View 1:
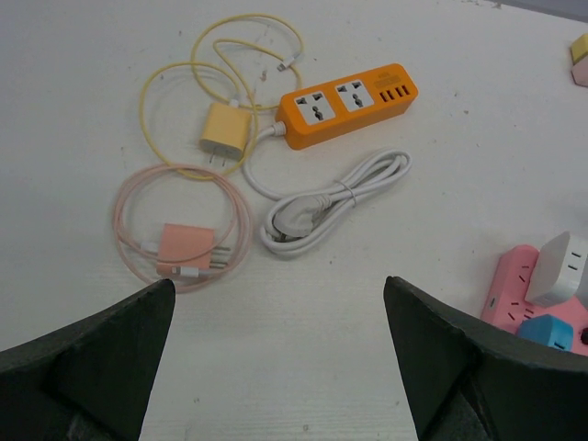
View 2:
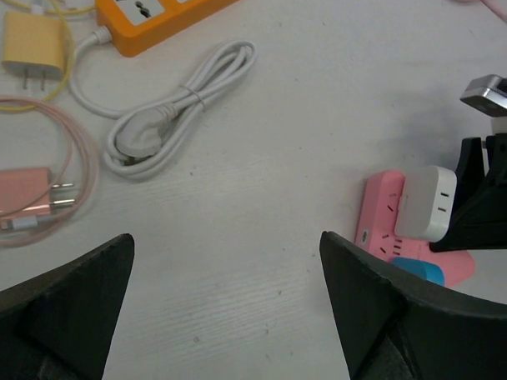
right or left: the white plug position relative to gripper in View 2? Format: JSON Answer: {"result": "right"}
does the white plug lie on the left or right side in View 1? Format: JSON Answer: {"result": "right"}
